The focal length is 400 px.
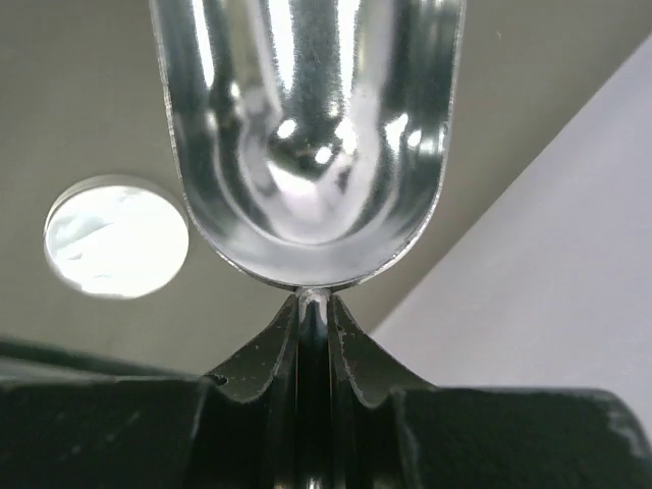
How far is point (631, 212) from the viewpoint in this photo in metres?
0.352

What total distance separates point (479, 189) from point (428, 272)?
102mm

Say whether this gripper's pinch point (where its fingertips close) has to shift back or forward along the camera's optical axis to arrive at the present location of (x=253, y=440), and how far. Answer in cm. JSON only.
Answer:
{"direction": "back", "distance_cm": 9.9}

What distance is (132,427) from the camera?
31 mm

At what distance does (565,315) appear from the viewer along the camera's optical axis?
360 millimetres

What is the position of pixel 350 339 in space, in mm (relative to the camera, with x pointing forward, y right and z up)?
(99, 6, -23)

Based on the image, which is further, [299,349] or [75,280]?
[75,280]

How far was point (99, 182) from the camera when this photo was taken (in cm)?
23.9

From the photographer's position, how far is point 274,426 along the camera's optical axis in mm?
66

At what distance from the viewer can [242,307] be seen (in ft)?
1.152

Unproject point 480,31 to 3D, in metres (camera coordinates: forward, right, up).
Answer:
(0.284, 0.111, 0.156)

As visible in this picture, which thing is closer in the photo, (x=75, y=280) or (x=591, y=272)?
(x=75, y=280)

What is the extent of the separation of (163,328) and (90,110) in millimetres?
181

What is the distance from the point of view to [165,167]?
25.4cm

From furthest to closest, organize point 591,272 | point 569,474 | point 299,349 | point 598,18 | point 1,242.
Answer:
point 591,272 > point 598,18 > point 1,242 > point 299,349 > point 569,474

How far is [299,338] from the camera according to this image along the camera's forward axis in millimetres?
107

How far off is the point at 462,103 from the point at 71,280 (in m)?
0.312

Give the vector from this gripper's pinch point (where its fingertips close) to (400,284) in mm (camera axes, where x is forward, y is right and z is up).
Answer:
(273, 83, -19)

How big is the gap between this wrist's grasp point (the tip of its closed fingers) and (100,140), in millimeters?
173

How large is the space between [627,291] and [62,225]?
1.405 ft

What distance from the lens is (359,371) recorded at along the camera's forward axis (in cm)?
8.0

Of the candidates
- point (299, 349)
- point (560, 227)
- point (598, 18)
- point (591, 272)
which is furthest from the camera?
point (560, 227)

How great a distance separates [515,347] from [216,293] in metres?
0.282

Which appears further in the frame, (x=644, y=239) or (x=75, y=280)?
(x=644, y=239)

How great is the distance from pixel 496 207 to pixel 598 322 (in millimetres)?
141

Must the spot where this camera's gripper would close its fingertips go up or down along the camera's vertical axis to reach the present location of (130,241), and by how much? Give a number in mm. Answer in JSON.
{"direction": "up", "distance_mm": 24}

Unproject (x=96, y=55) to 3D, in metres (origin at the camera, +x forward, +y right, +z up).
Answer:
(0.206, -0.120, 0.101)
